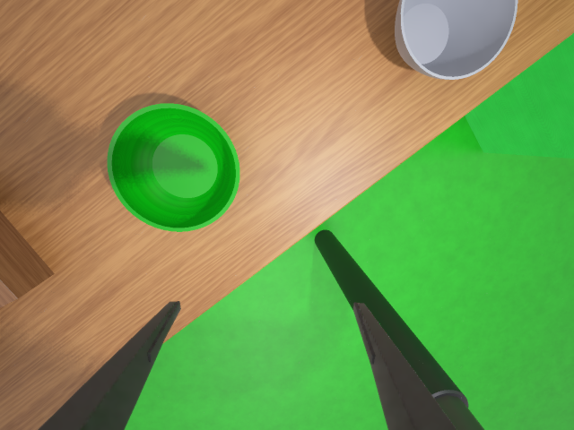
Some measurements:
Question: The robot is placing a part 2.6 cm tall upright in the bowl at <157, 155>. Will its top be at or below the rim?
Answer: Yep

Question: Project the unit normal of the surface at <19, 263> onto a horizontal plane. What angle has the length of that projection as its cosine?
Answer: 0°

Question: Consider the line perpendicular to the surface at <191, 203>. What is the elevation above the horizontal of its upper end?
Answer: 46°

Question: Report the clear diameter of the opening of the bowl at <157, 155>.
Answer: 12.2 cm

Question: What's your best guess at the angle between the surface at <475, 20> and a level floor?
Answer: 65°

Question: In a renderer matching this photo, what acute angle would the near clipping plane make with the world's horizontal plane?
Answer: 16°

